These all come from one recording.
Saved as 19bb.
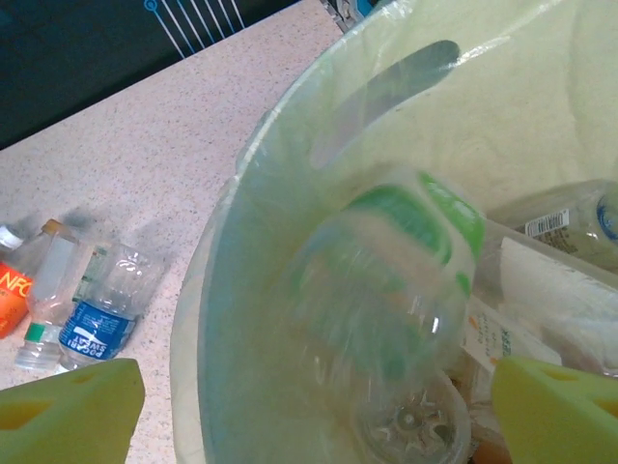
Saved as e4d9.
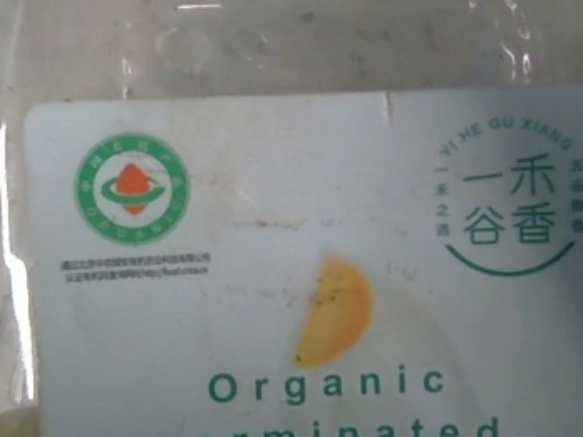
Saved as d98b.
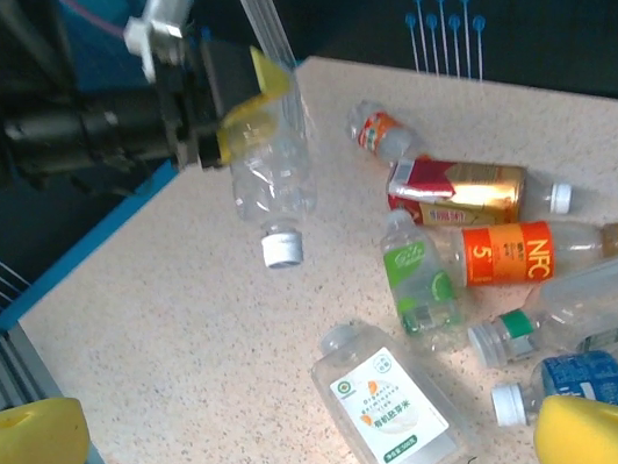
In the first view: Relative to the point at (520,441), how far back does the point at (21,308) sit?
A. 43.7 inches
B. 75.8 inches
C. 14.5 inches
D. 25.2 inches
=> C. 14.5 inches
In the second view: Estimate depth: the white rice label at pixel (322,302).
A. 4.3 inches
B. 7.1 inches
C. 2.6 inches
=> C. 2.6 inches
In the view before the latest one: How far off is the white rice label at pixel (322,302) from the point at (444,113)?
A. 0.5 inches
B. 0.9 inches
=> B. 0.9 inches
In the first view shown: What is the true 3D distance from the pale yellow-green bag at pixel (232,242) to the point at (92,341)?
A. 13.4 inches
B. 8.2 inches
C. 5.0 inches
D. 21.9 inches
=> A. 13.4 inches
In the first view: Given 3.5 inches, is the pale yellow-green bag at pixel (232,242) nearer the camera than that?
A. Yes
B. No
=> B. No
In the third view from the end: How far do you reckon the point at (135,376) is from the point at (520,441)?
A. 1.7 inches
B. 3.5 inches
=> B. 3.5 inches
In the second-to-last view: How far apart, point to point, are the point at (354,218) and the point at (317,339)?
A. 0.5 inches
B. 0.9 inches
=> A. 0.5 inches
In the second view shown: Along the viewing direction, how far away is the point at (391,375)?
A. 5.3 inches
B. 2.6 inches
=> B. 2.6 inches
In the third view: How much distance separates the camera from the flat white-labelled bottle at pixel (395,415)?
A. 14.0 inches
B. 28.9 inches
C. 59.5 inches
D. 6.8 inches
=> A. 14.0 inches
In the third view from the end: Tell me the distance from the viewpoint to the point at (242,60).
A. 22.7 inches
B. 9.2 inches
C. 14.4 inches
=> A. 22.7 inches
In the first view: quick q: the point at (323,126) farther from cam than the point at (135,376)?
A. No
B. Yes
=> B. Yes
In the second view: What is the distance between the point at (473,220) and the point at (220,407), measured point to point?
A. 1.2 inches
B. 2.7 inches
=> A. 1.2 inches
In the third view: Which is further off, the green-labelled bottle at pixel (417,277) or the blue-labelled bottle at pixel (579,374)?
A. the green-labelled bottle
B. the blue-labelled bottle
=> A. the green-labelled bottle
